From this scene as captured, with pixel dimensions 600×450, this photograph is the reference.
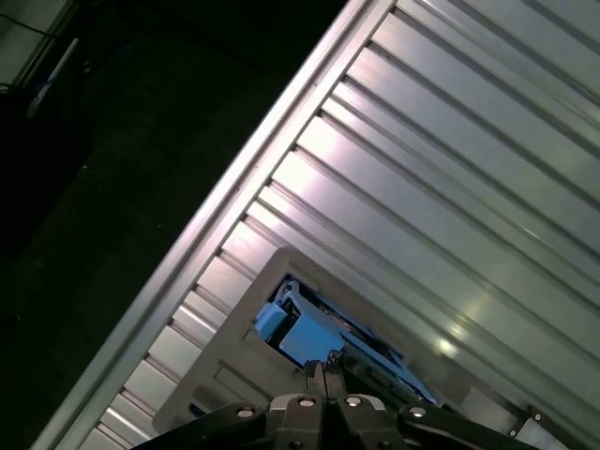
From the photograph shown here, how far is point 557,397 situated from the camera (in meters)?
0.341

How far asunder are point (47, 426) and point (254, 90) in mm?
1020

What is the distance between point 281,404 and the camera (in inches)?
4.58

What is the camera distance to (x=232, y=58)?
45.49 inches

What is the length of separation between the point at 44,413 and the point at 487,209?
1.410 metres

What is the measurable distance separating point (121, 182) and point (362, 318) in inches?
41.43

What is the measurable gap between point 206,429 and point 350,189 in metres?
0.273

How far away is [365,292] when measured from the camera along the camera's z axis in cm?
34.4

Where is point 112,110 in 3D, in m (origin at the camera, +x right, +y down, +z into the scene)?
(-0.589, -0.379, 1.163)

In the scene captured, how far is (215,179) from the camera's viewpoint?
3.770 ft

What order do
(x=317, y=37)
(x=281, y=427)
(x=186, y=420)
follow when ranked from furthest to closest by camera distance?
(x=317, y=37), (x=186, y=420), (x=281, y=427)

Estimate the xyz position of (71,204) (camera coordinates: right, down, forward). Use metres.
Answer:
(-0.715, -0.080, 1.161)

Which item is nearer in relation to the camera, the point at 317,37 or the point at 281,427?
the point at 281,427

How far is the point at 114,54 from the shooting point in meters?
1.164

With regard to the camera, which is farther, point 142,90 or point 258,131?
point 142,90

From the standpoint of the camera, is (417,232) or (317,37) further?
(317,37)

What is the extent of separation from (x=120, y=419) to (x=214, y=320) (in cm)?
12.9

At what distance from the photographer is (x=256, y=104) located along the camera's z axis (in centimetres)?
114.8

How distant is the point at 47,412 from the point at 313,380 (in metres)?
1.387

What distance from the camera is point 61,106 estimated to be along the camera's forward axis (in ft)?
3.544

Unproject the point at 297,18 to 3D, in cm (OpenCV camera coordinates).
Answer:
(-0.3, -66.0, 114.9)

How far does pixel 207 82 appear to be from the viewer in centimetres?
115.7

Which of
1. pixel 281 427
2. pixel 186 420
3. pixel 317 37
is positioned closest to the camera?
pixel 281 427
